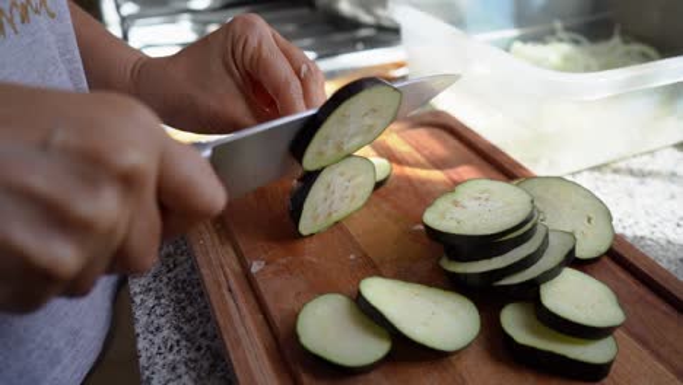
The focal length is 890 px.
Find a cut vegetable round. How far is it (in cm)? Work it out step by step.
Position in the image: (421, 312)
Edges: (359, 292), (477, 331)
Size in pixels = √((477 - 359)² + (331 - 292)²) = 124 px
Real size ≈ 7.6 cm
Depth = focal length × real size / size in pixels = 890 × 7.6 / 124 = 54.5 cm
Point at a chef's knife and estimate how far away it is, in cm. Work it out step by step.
Position in the image: (276, 139)
Edges: (215, 168), (457, 75)
Size in pixels = √((457 - 215)² + (168 - 75)²) = 259 px
Real size ≈ 16.8 cm
Depth = focal length × real size / size in pixels = 890 × 16.8 / 259 = 57.7 cm
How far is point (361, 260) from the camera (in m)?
0.61
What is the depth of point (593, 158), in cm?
72.7
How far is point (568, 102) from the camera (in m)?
0.68
